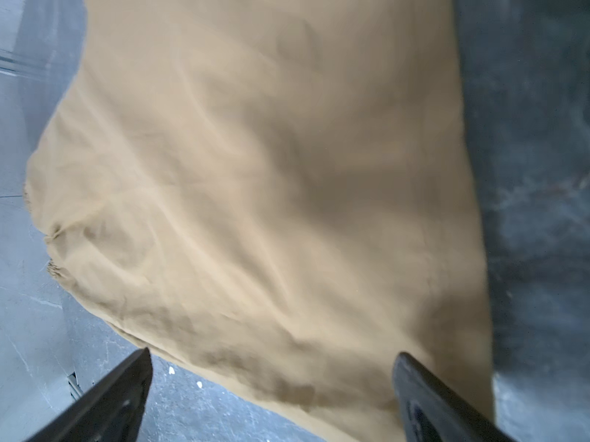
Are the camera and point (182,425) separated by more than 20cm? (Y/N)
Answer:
Y
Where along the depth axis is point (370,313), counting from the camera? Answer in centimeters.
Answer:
12.2
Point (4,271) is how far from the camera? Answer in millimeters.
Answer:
505
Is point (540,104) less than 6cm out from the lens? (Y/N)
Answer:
N
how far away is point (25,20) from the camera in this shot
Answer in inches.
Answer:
14.8
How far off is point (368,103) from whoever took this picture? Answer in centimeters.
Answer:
11.1
